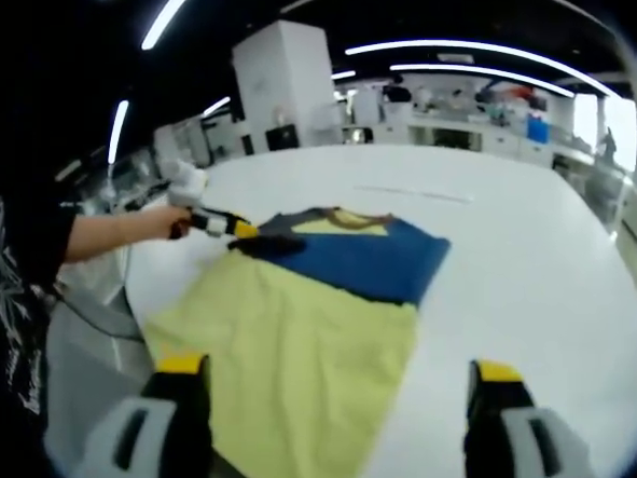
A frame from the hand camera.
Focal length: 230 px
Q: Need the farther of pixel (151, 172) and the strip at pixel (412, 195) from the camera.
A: Pixel (151, 172)
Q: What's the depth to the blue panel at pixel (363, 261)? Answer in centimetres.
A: 31.0 cm
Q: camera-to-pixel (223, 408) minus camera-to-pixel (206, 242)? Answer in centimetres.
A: -31.5 cm
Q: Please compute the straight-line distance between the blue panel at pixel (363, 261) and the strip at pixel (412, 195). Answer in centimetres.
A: 26.1 cm
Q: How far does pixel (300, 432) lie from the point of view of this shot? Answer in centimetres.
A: 14.3 cm
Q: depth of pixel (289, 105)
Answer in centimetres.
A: 253.4 cm
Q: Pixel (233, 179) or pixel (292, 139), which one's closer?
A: Pixel (233, 179)
